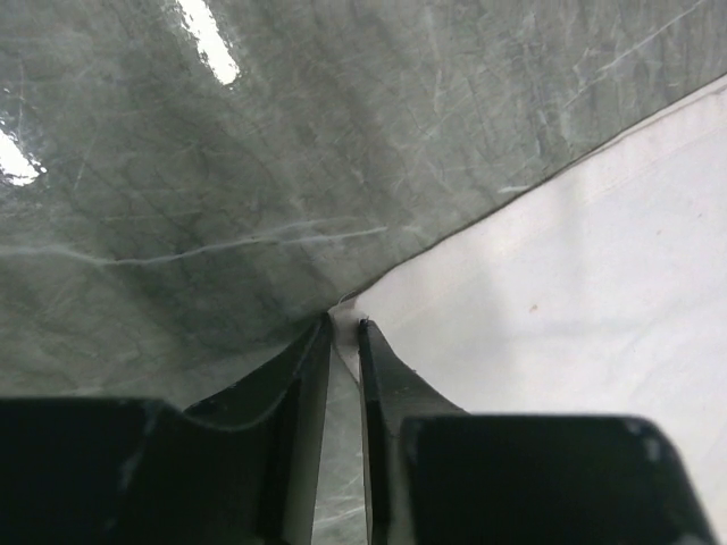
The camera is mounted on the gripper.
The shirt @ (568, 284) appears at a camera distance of 20.4 cm.
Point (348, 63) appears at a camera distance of 12.4 cm.
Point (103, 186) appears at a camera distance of 10.9 cm.
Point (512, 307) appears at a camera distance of 19.3 cm.
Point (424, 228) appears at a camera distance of 15.7 cm.
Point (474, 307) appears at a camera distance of 18.2 cm.
